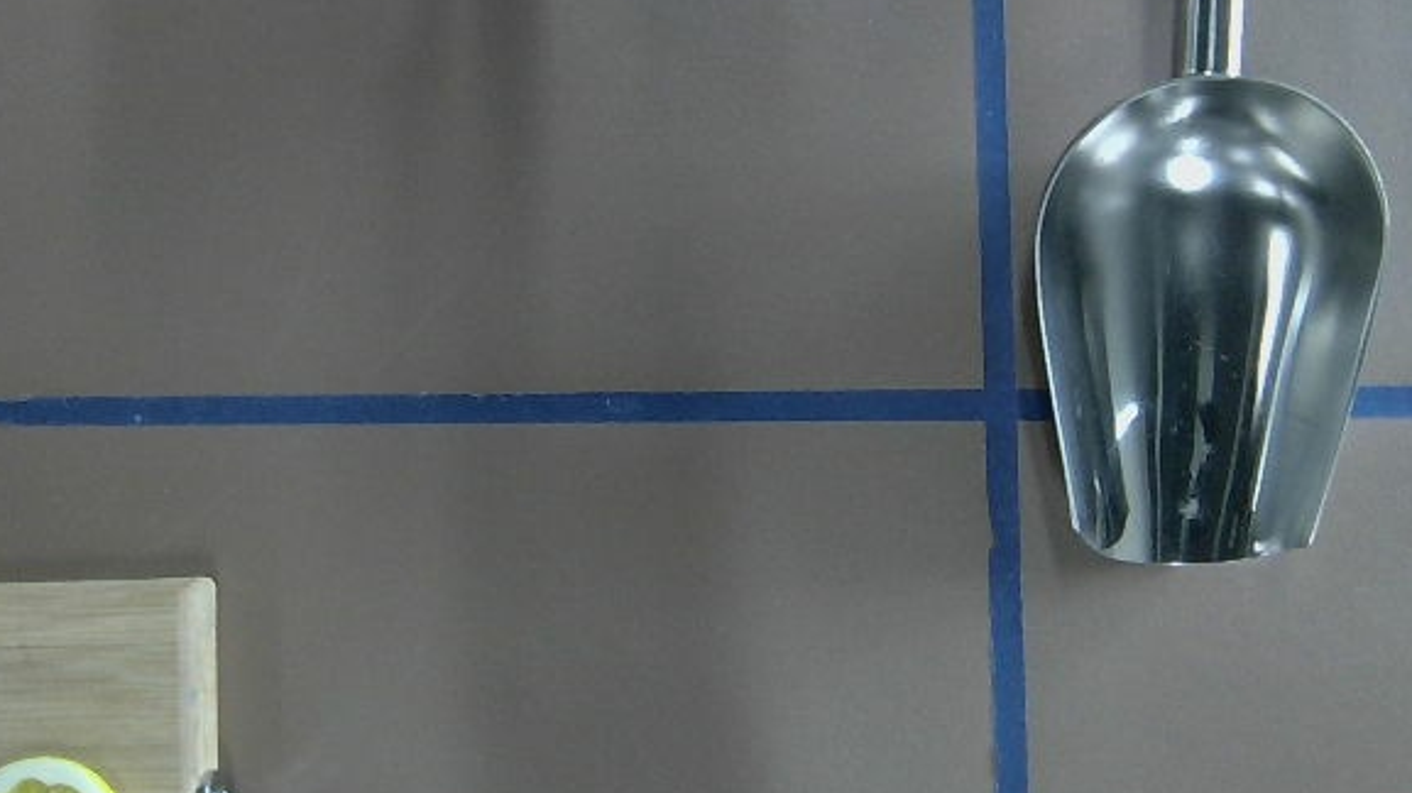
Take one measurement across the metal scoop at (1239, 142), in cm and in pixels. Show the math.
Actual size ≈ 7.7 cm
Edge pixels: (1099, 116), (1375, 169)
Size in the image = sqrt((1375 - 1099)^2 + (169 - 116)^2) = 281 px
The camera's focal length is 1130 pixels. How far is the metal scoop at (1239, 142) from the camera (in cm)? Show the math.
Depth = focal length * actual size / size in the image = 1130 * 7.7 / 281 = 31.0 cm
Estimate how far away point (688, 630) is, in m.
0.37
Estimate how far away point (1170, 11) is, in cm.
37.1
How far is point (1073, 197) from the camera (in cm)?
32.8
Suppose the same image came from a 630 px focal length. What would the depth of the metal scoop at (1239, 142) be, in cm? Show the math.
Depth = focal length * actual size / size in the image = 630 * 7.7 / 281 = 17.3 cm
